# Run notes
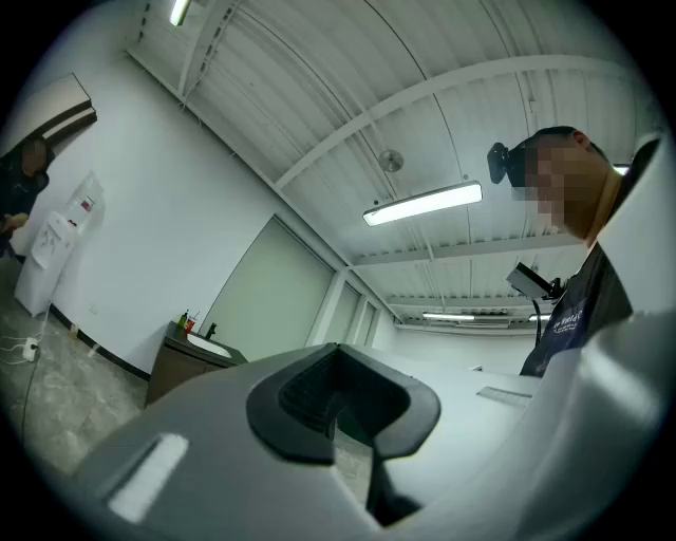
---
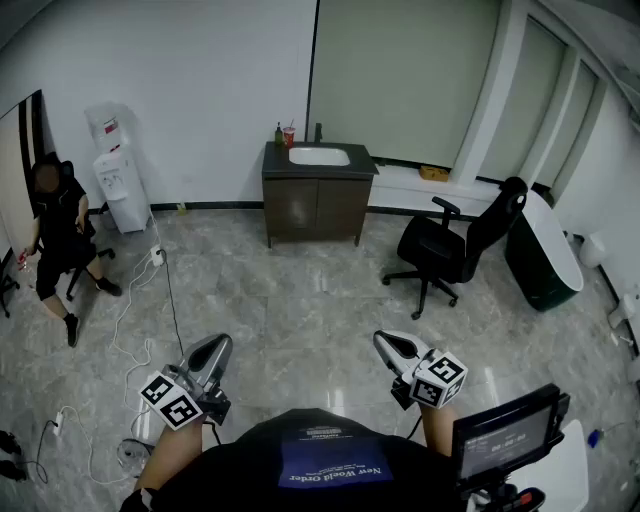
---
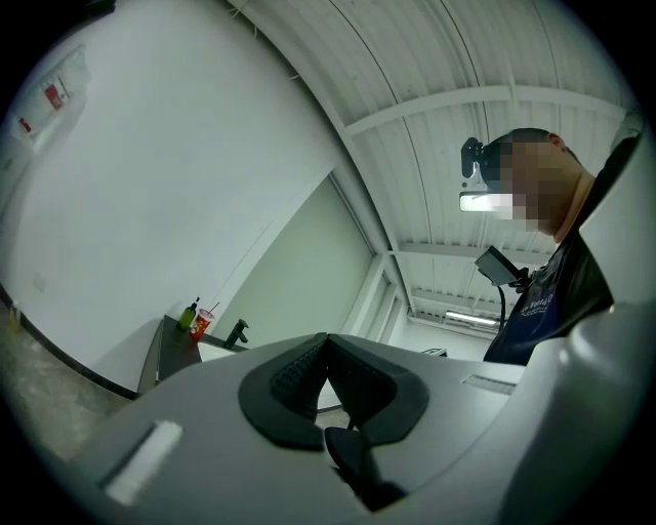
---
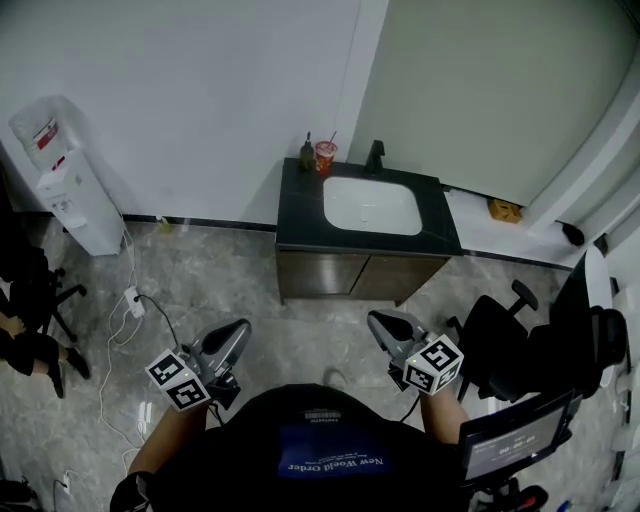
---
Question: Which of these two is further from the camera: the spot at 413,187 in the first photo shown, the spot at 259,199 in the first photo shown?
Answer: spot at 259,199 in the first photo shown

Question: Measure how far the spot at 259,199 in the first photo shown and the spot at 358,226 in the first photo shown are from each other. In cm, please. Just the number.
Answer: 144

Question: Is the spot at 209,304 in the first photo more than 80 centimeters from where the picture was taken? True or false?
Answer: true

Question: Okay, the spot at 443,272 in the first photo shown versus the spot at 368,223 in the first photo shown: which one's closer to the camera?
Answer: spot at 368,223 in the first photo shown

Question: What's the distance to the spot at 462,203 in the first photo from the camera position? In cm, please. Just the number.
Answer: 112

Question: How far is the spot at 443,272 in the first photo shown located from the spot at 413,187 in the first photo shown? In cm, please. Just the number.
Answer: 166

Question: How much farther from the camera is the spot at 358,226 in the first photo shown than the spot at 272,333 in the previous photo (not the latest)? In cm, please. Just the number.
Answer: 108

